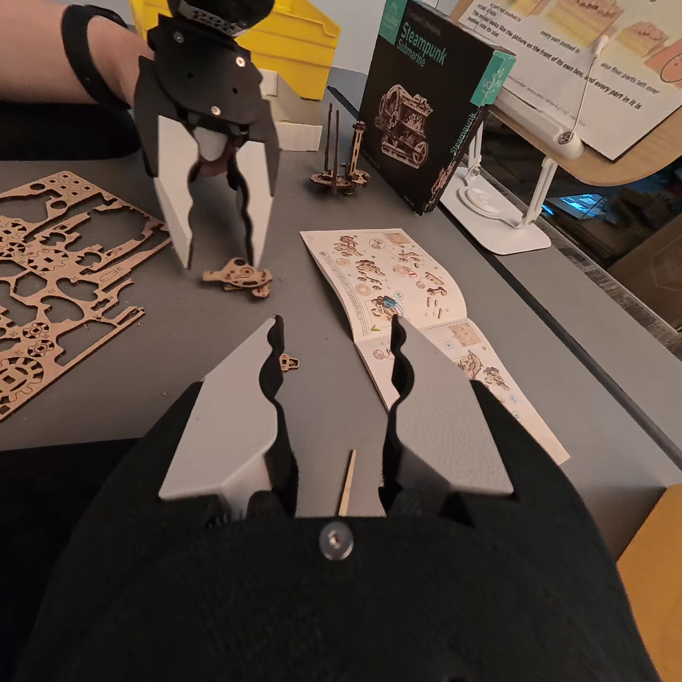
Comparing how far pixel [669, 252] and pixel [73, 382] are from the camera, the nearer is pixel [73, 382].
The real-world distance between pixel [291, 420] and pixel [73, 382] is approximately 13.6 centimeters.
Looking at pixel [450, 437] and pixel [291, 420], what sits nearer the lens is pixel [450, 437].
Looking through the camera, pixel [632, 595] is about 16.7 centimeters away.
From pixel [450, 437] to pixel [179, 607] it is 6.2 centimeters.
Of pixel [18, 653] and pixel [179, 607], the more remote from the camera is pixel [18, 653].
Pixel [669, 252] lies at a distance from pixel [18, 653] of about 289.6 centimeters.
